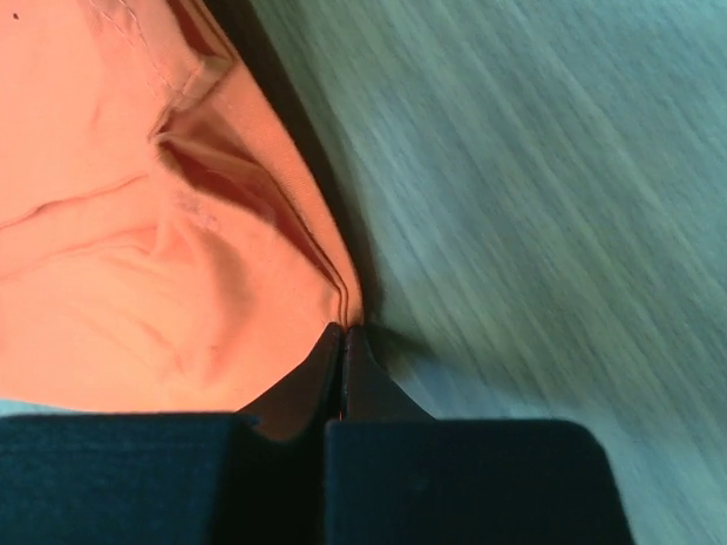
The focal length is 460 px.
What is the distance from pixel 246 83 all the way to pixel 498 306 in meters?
0.10

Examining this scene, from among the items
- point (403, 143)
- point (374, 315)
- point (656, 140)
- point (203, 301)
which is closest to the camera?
point (656, 140)

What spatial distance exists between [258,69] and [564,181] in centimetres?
10.0

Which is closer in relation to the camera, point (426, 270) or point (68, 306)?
point (426, 270)

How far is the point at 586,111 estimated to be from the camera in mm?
101

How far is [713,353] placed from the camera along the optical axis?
10.0 centimetres

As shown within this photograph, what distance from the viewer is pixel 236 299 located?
6.60 inches

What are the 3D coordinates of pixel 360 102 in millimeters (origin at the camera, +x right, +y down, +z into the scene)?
(-1, -48, 130)

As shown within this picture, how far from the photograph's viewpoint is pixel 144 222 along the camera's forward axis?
7.60 inches

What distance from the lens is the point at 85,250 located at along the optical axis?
0.735 feet

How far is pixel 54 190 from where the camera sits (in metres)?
0.23

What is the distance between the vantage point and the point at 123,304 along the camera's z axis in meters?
0.22

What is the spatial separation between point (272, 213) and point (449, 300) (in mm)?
61

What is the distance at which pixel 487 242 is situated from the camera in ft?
0.40

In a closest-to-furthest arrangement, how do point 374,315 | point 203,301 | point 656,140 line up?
point 656,140 < point 374,315 < point 203,301

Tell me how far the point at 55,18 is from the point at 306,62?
0.13 metres

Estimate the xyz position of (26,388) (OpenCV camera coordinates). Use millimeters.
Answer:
(-247, 85, 332)

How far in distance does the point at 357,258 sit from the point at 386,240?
1.3 cm

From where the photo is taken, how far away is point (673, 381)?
106 millimetres

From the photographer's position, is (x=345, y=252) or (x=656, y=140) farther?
(x=345, y=252)

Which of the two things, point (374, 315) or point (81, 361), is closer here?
point (374, 315)

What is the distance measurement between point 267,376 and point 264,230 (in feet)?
0.20

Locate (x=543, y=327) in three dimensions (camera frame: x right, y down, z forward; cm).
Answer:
(4.7, 1.4, 12.0)
